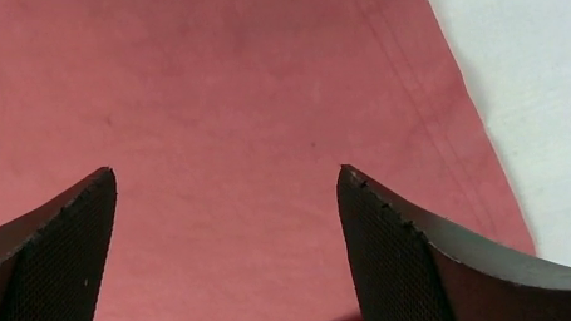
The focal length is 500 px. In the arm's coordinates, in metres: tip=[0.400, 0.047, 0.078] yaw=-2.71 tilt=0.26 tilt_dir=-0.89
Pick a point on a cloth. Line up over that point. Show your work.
Cloth: pixel (210, 26)
Spot straight below the gripper: (239, 57)
Error right in the image ≈ -0.012 m
Error up in the image ≈ 0.013 m
Image right, in the arm's axes = (cos(yaw), sin(yaw)) = (cos(-2.71), sin(-2.71)) = (-0.908, -0.418)
Image up, in the arm's axes = (-sin(yaw), cos(yaw)) = (0.418, -0.908)
Move = error right * image right + error up * image up = -0.012 * (-0.908, -0.418) + 0.013 * (0.418, -0.908) = (0.016, -0.007) m
New position = tip + move = (0.400, 0.047) + (0.016, -0.007) = (0.416, 0.040) m
Length of the move = sqrt(0.016^2 + (-0.007)^2) = 0.017 m
Lined up before the move (within 0.02 m)? 0.017 < 0.02, so yes
